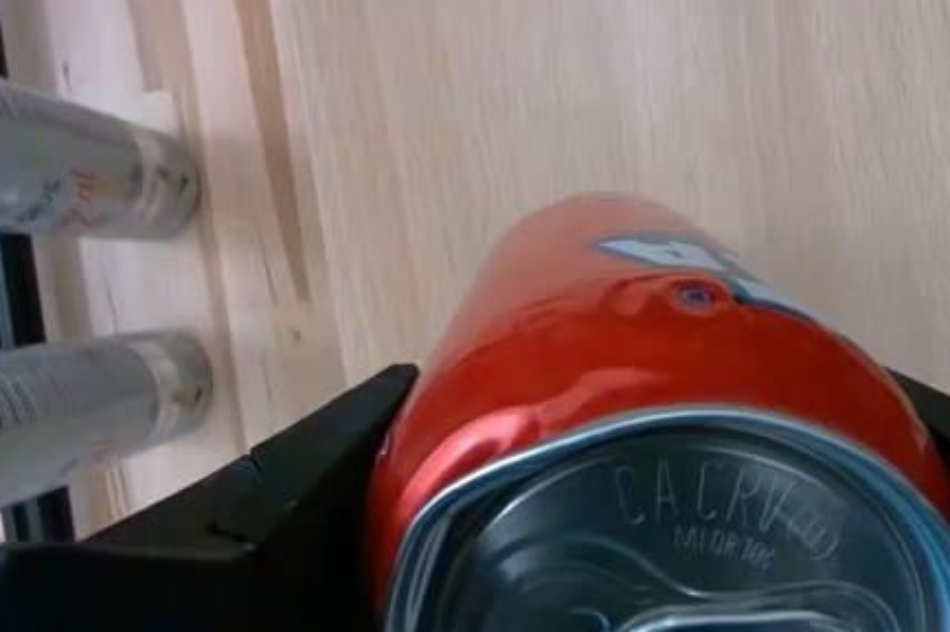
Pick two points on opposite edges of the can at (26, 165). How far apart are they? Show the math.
True span ≈ 5.1 cm
Edge pixels: (21, 230), (33, 90)
Span in the image = √((33 - 21)² + (230 - 90)²) = 141 px
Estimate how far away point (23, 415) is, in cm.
23.7
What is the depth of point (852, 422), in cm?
6.4
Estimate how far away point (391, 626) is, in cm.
6.3
